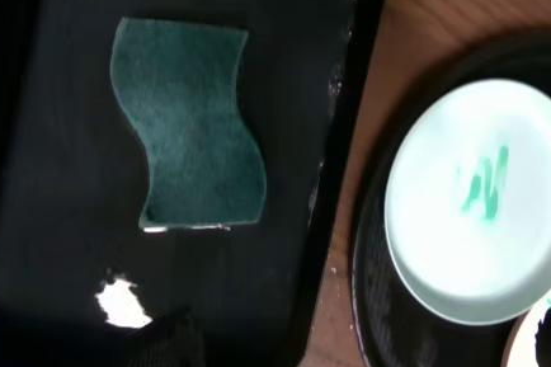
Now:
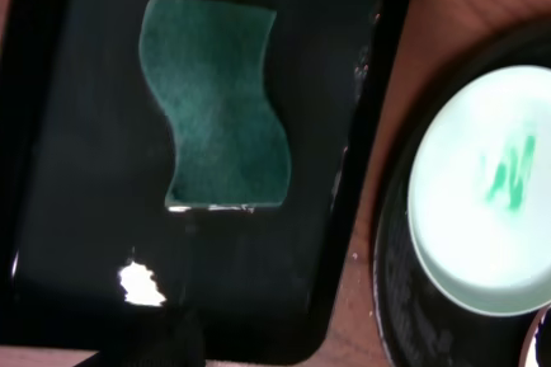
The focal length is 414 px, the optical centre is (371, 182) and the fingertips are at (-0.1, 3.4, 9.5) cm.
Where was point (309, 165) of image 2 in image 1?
[285, 181]
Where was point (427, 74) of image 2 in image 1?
[400, 88]
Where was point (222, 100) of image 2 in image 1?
[195, 120]
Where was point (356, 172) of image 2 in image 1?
[332, 185]
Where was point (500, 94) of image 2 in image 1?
[473, 107]
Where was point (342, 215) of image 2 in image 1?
[319, 228]
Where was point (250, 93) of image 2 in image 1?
[223, 111]
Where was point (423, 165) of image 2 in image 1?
[398, 179]
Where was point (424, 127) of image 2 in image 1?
[398, 142]
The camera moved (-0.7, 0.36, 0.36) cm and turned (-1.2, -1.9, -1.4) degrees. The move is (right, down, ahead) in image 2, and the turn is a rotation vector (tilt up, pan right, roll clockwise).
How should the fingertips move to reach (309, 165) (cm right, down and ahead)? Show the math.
Same point in image 1: (285, 181)
Lens distortion: small
With the camera's turn undone = (285, 181) rotated by (1.2, 1.9, 1.4) degrees = (299, 170)
Shift in x = 299 − 309 = -10 px
Pixels from centre = 299 − 371 = -72 px
Depth = (focal length × move right − pixels from centre × move ahead) / shift = (414 × (-0.7) − (-72) × 0.36) / (-10) = (-289.8 − (-25.92)) / (-10) = -263.88 / (-10) = 26.4 cm
Right of the camera = (x − centre x) × depth / focal length = (309 − 371) × 26.4 / 414 = -4.0 cm
Down from the camera = (y − centre y) × depth / focal length = (165 − 182) × 26.4 / 414 = -1.1 cm
Offset = (right, down, depth) − fingertips = (-4.0, -1.1, 26.4) − (-0.1, 3.4, 9.5) = (-3.9, -4.5, 16.9) cm
Between the fingers? no
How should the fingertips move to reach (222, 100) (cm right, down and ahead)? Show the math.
Same point in image 1: (195, 120)
Lens distortion: small
With the camera's turn undone = (195, 120) rotated by (1.2, 1.9, 1.4) degrees = (212, 108)
Shift in x = 212 − 222 = -10 px
Pixels from centre = 212 − 371 = -159 px
Depth = (focal length × move right − pixels from centre × move ahead) / shift = (414 × (-0.7) − (-159) × 0.36) / (-10) = (-289.8 − (-57.24)) / (-10) = -232.56 / (-10) = 23.3 cm
Right of the camera = (x − centre x) × depth / focal length = (222 − 371) × 23.3 / 414 = -8.4 cm
Down from the camera = (y − centre y) × depth / focal length = (100 − 182) × 23.3 / 414 = -4.6 cm
Offset = (right, down, depth) − fingertips = (-8.4, -4.6, 23.3) − (-0.1, 3.4, 9.5) = (-8.3, -8.0, 13.8) cm
Between the fingers? no
